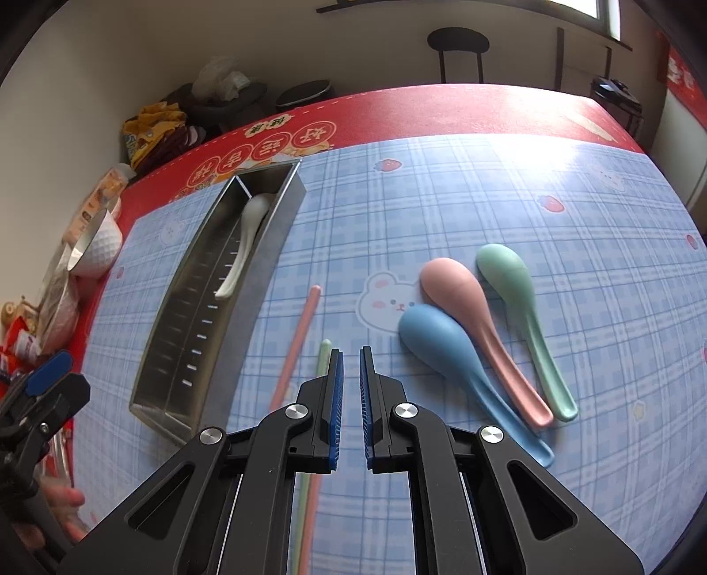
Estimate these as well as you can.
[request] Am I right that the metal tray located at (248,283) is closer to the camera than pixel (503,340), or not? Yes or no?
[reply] no
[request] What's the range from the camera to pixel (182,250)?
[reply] Approximately 31.1 centimetres.
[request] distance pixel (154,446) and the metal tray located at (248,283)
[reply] Roughly 19.9 centimetres in a straight line.
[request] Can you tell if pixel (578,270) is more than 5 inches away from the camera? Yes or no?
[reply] yes
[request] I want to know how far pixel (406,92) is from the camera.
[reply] It's roughly 37.8 centimetres from the lens.
